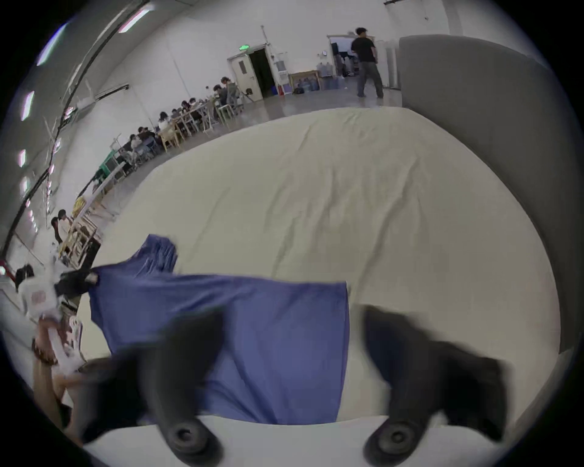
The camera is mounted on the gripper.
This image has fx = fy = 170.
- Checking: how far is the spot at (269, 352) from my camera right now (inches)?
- 8.3 in.
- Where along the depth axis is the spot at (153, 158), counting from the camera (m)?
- 4.410 m.
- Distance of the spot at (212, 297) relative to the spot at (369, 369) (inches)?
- 11.1 in.
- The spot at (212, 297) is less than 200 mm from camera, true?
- No.
